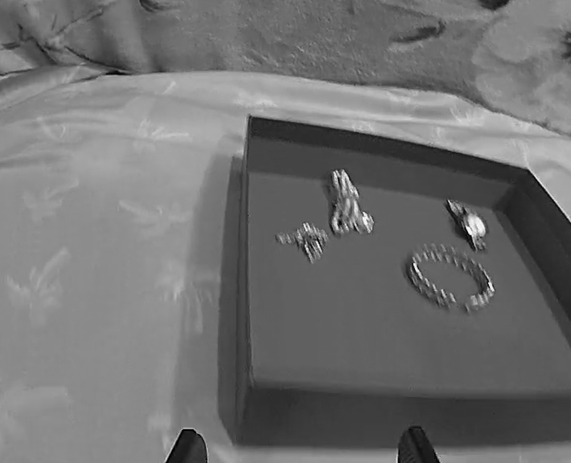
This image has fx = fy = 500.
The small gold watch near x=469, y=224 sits 363mm from the camera.
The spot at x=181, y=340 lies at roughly 241mm from the camera.
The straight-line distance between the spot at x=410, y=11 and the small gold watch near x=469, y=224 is 233mm.
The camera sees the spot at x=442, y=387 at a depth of 245mm.
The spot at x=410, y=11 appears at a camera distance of 450mm.
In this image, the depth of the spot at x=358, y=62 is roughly 498mm.
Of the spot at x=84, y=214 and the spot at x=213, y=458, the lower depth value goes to the spot at x=213, y=458.
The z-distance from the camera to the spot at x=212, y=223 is 327mm.
